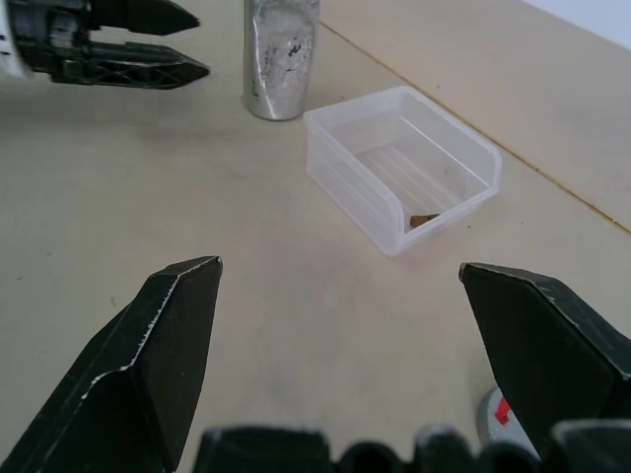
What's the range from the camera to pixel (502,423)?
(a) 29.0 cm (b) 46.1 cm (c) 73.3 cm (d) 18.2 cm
d

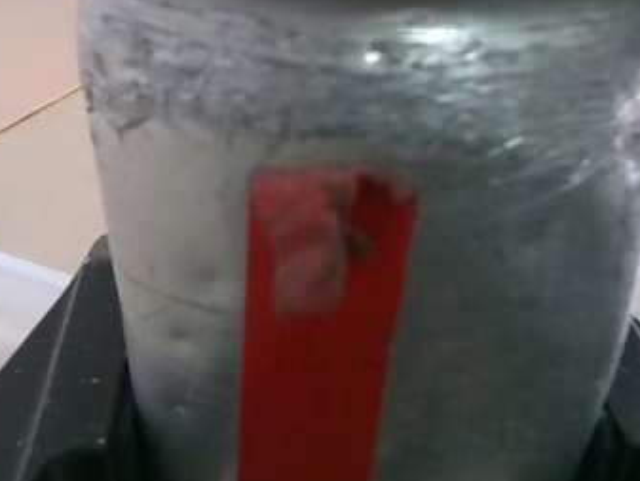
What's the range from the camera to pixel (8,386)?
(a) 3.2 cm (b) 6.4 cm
b

